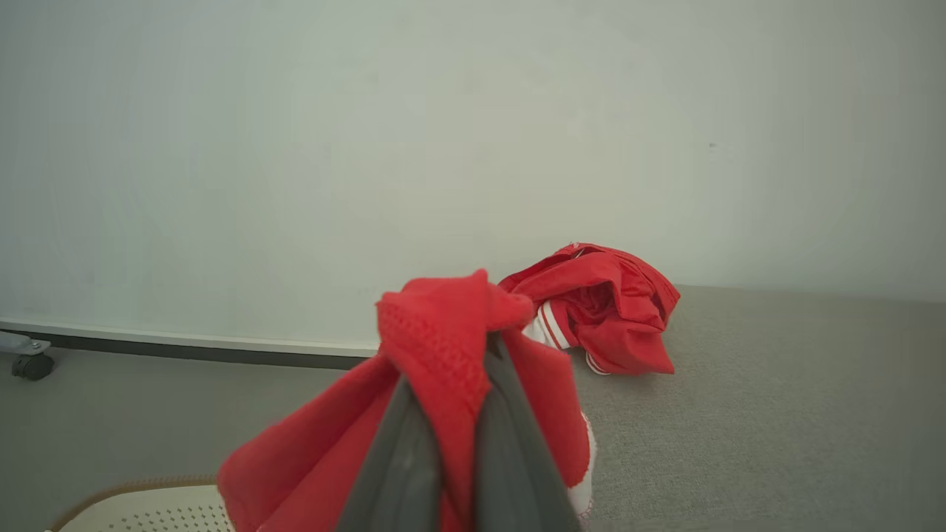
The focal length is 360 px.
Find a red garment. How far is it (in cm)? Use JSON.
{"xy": [612, 298], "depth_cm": 33.7}
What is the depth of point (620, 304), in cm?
31.7
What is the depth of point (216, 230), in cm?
64.9
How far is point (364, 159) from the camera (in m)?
0.59
